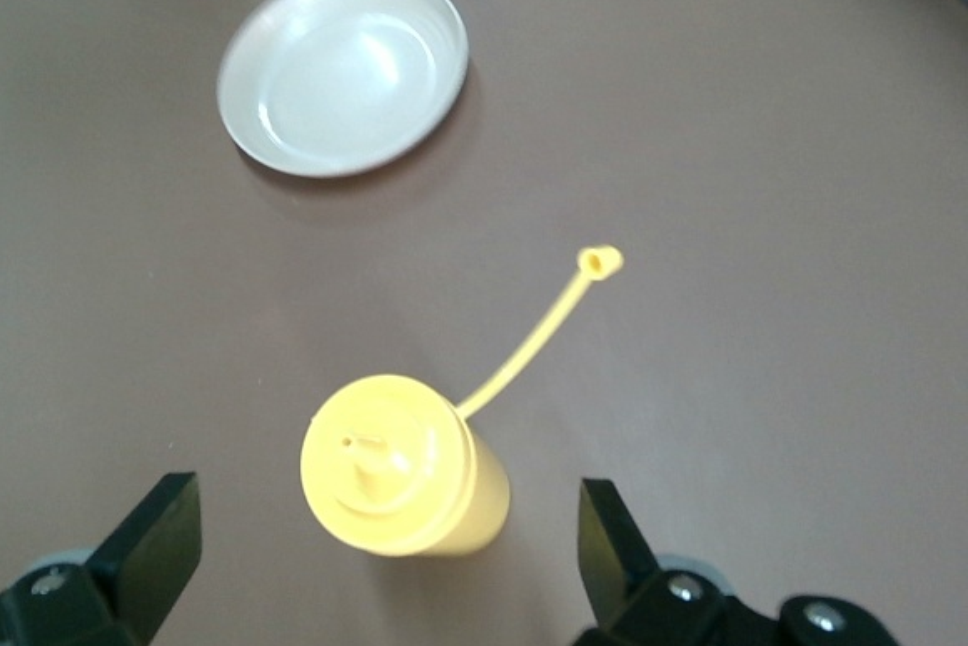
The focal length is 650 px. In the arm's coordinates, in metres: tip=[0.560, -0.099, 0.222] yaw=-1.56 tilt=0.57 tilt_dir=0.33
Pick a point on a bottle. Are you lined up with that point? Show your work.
Bottle: at (393, 469)
Spot straight below the gripper: (439, 506)
Offset right in the picture ~ -0.014 m
Offset up in the picture ~ 0.011 m
Picture right, in the arm's axes = (cos(yaw), sin(yaw)) = (cos(-1.56), sin(-1.56)) = (0.011, -1.000)
Picture up, in the arm's axes = (-sin(yaw), cos(yaw)) = (1.000, 0.011)
Move = offset right * picture right + offset up * picture up = -0.014 * (0.011, -1.000) + 0.011 * (1.000, 0.011) = (0.011, 0.014) m
Target = tip + move = (0.560, -0.099) + (0.011, 0.014) = (0.571, -0.085) m
Length of the move = sqrt(0.011**2 + 0.014**2) = 0.018 m
Lined up (within 0.02 m)? 0.018 < 0.02, so yes
